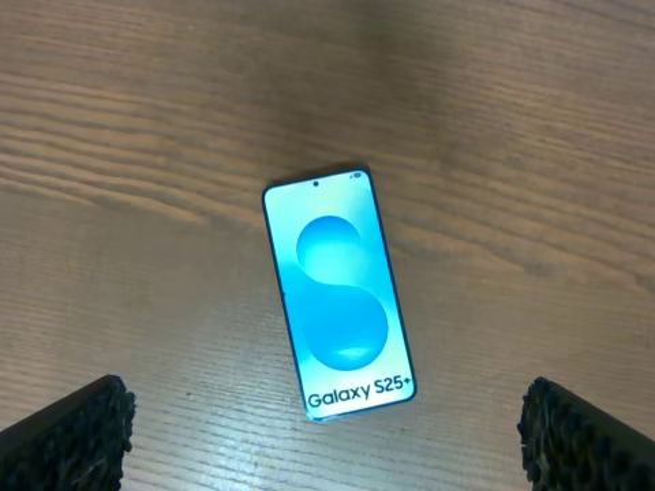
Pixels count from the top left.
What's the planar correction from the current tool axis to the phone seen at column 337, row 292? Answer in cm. right by 0.5 cm, down by 8.4 cm
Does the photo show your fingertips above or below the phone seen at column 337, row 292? below
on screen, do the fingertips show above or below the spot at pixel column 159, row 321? below
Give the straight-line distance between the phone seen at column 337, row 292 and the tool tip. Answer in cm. 19.7 cm
